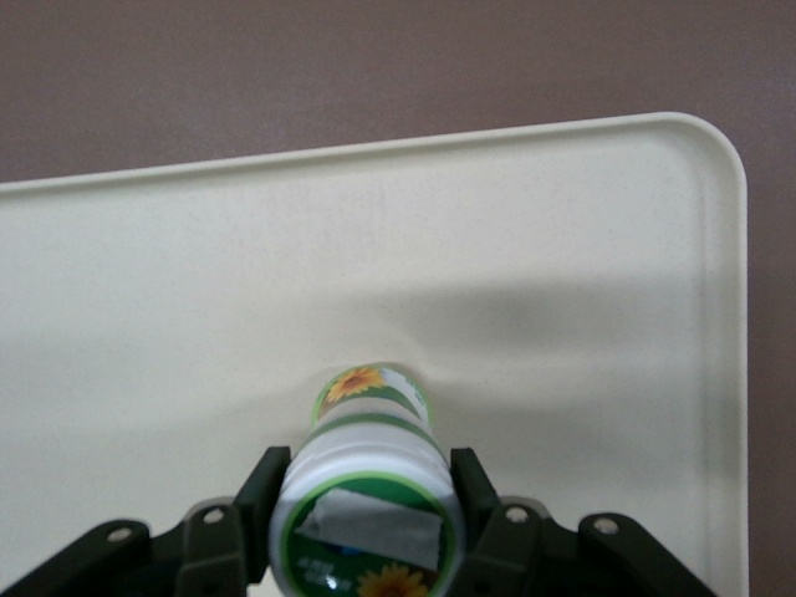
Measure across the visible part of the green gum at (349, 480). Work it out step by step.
Physical span ≈ 4.5 cm
Opposite edges: (284, 480), (452, 480)
Apparent span = 452 - 284 = 168 px
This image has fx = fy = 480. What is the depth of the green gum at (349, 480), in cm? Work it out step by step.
Distance from the camera = focal length · physical span / apparent span = 480 · 4.5 / 168 = 12.9 cm
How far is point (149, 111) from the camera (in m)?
0.204
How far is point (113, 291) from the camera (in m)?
0.214
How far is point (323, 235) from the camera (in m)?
0.210
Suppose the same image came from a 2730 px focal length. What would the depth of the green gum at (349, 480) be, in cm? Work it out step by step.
Distance from the camera = focal length · physical span / apparent span = 2730 · 4.5 / 168 = 73.1 cm
